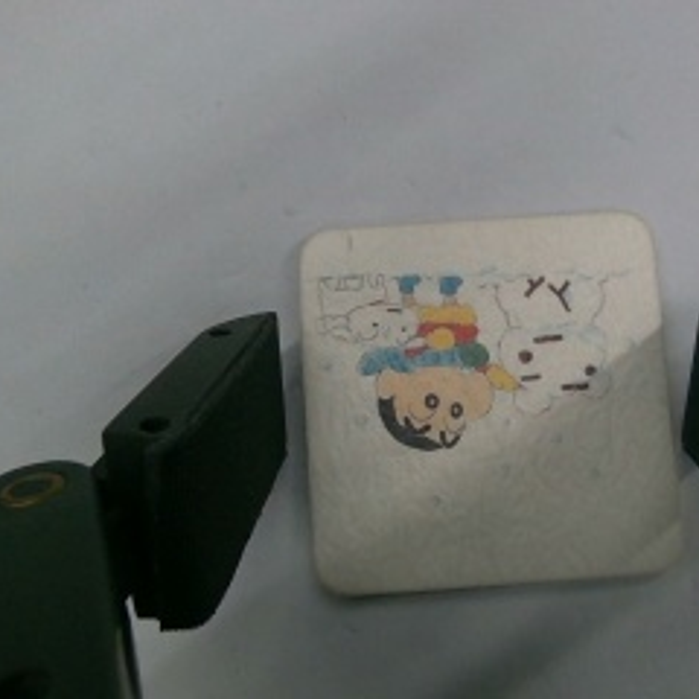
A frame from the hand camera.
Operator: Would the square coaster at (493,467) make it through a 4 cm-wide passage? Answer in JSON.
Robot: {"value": false}
